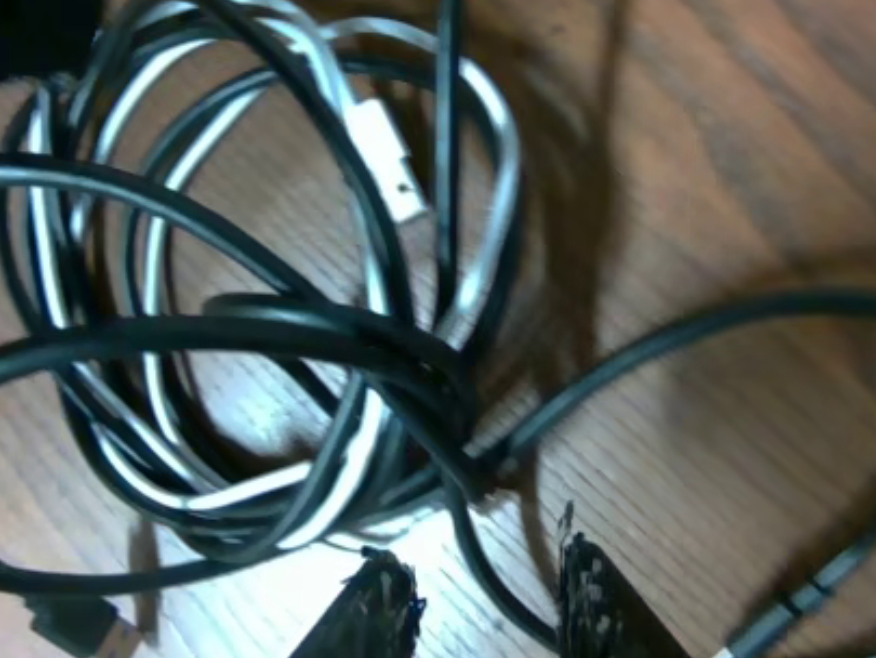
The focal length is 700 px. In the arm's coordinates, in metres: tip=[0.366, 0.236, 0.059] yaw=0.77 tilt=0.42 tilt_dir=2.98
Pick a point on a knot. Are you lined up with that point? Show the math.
Knot: pixel (442, 410)
Going straight down, the gripper lands at: (546, 480)
Error right in the image ~ -0.012 m
Error up in the image ~ 0.022 m
Image right, in the arm's axes = (cos(yaw), sin(yaw)) = (cos(0.77), sin(0.77)) = (0.718, 0.696)
Image up, in the arm's axes = (-sin(yaw), cos(yaw)) = (-0.696, 0.718)
Move = error right * image right + error up * image up = -0.012 * (0.718, 0.696) + 0.022 * (-0.696, 0.718) = (-0.024, 0.007) m
Target = tip + move = (0.366, 0.236) + (-0.024, 0.007) = (0.342, 0.243) m
Length of the move = sqrt((-0.024)**2 + 0.007**2) = 0.025 m
Lined up (within 0.02 m)? 0.025 >= 0.02, so no
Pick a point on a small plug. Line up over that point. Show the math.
Small plug: pixel (801, 604)
Going straight down, the gripper lands at: (546, 480)
Error right in the image ~ 0.055 m
Error up in the image ~ -0.022 m
Image right, in the arm's axes = (cos(yaw), sin(yaw)) = (cos(0.77), sin(0.77)) = (0.718, 0.696)
Image up, in the arm's axes = (-sin(yaw), cos(yaw)) = (-0.696, 0.718)
Move = error right * image right + error up * image up = 0.055 * (0.718, 0.696) + (-0.022) * (-0.696, 0.718) = (0.055, 0.022) m
Target = tip + move = (0.366, 0.236) + (0.055, 0.022) = (0.421, 0.258) m
Length of the move = sqrt(0.055**2 + 0.022**2) = 0.059 m
Already lined up (within 0.02 m)? 0.059 >= 0.02, so no
